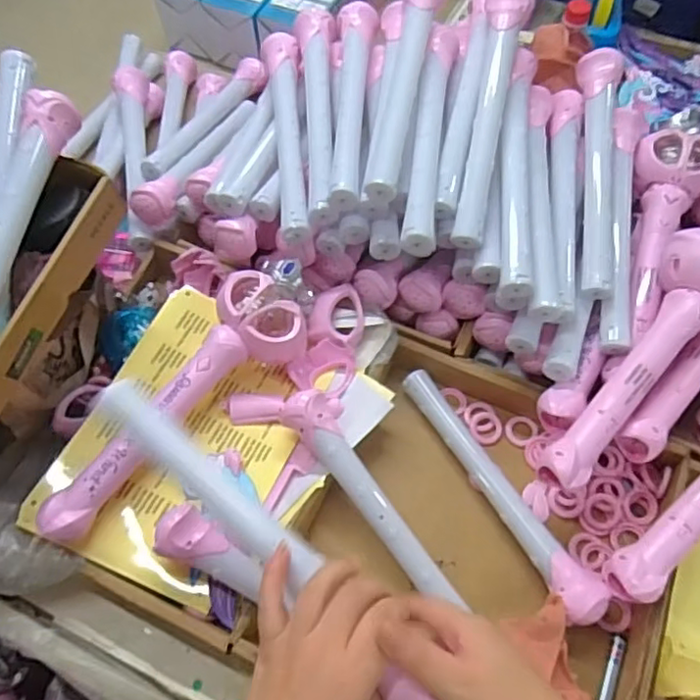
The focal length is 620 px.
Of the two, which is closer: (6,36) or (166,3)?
(166,3)

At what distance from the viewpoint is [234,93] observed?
38.26 inches

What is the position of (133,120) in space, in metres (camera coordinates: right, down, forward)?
(-0.308, -0.327, 0.889)

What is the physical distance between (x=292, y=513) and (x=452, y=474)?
0.19 m

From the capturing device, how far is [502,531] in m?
0.66

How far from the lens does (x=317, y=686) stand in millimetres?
336

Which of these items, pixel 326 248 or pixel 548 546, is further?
pixel 326 248

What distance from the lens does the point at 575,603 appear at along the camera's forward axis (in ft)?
1.92

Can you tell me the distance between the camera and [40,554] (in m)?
0.59

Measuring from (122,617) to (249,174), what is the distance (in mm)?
503

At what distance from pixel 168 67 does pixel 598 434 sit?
2.808 feet

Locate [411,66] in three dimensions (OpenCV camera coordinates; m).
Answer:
(0.069, -0.318, 0.700)

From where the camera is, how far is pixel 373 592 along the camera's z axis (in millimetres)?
382

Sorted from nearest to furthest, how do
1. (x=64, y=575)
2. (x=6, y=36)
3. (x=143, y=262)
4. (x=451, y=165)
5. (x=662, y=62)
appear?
(x=64, y=575) → (x=451, y=165) → (x=143, y=262) → (x=662, y=62) → (x=6, y=36)

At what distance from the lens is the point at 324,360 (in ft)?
2.37

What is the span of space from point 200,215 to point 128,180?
0.12m

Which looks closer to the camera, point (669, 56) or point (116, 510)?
point (116, 510)

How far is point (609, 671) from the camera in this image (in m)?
0.59

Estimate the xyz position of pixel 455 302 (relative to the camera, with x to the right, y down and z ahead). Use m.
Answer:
(0.122, -0.055, 0.725)

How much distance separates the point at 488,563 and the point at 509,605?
44mm

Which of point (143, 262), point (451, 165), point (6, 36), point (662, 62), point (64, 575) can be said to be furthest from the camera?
point (6, 36)

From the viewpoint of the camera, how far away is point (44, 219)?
59.0 cm

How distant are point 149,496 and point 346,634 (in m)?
0.35
